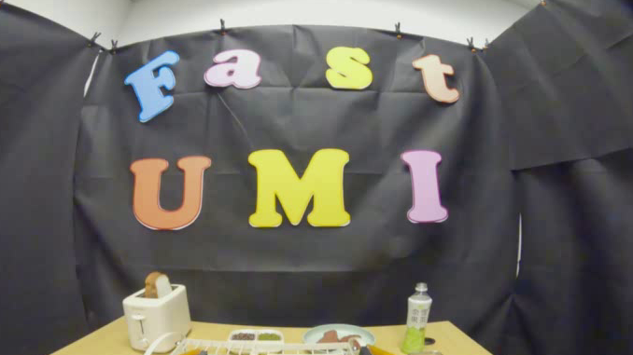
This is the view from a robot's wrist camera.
distance camera the spot at (205, 291)
(in inches) 36.2 in.
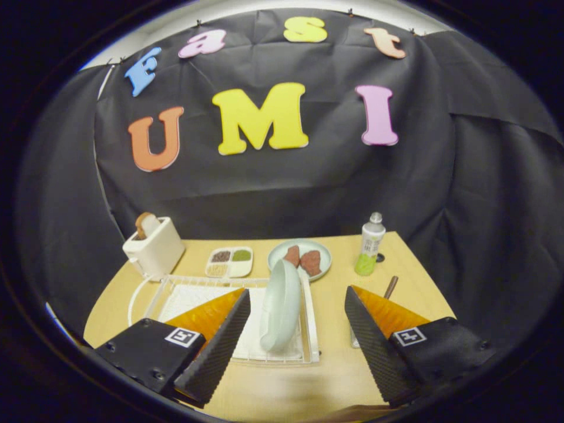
distance camera the spot at (179, 328)
(in inches) 2.6 in.
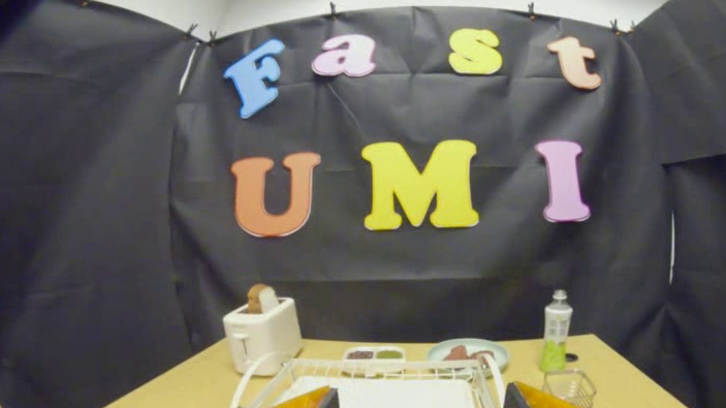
distance camera the spot at (387, 370)
(in inches) 25.7 in.
